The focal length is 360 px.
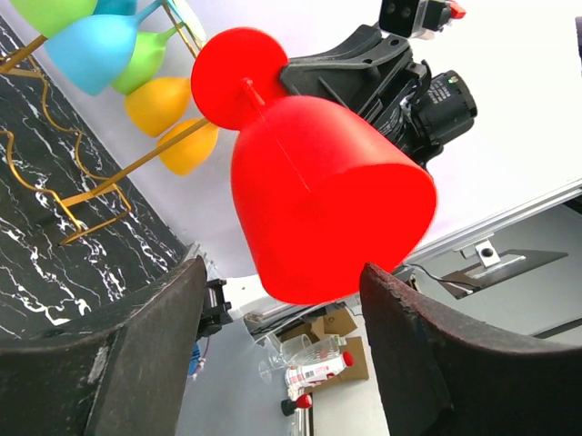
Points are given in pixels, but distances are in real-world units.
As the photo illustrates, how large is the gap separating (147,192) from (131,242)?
17.4cm

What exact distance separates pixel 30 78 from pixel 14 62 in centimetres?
13.0

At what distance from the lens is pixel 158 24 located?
0.711m

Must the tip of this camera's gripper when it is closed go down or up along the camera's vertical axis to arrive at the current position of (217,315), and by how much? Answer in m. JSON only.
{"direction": "down", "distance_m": 0.145}

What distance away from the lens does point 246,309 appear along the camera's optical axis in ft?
2.116

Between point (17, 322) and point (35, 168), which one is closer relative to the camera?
point (17, 322)

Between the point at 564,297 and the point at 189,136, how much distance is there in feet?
9.868

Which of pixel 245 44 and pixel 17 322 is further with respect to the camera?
pixel 17 322

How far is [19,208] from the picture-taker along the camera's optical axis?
1.712 feet

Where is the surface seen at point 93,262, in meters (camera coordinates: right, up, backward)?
(-0.325, -0.071, -0.601)

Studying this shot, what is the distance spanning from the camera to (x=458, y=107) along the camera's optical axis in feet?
1.167

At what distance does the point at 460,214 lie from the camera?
0.889 meters

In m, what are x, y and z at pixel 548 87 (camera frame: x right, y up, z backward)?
(0.565, 0.284, -0.752)

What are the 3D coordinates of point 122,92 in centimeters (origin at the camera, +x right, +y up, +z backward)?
(-27.2, 21.5, -59.3)

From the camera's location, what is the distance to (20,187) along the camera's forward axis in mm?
540

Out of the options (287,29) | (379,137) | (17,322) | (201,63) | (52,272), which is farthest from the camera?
(287,29)

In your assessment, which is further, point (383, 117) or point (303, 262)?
point (383, 117)

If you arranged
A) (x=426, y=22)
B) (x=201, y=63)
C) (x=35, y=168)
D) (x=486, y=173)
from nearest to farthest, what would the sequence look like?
(x=201, y=63) < (x=426, y=22) < (x=35, y=168) < (x=486, y=173)

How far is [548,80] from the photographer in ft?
2.447

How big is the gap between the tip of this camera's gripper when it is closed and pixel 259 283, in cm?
50.1

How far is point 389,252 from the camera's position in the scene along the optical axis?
0.530 ft

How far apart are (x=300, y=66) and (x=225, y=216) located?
0.666 meters

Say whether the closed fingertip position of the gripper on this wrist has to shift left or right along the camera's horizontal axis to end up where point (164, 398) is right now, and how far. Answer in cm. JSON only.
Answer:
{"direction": "left", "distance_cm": 3.2}

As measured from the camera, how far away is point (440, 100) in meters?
0.357

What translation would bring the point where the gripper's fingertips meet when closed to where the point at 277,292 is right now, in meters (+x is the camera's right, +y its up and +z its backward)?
(-0.001, -0.013, -0.007)

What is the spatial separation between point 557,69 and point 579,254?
2660 millimetres

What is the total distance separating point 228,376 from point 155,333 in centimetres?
77.6
